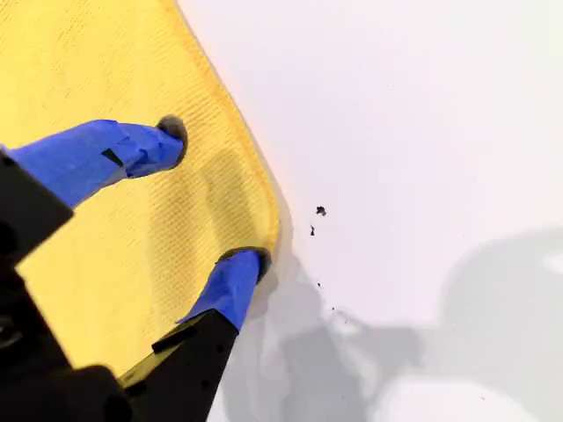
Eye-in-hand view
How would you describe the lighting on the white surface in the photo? The white surface is brightly lit, with soft grey shadows falling across its lower part.
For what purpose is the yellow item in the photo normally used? Wiping and cleaning surfaces
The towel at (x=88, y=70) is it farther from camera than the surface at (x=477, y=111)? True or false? True
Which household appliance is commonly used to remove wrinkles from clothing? An iron
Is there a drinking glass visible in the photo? No, there is not.
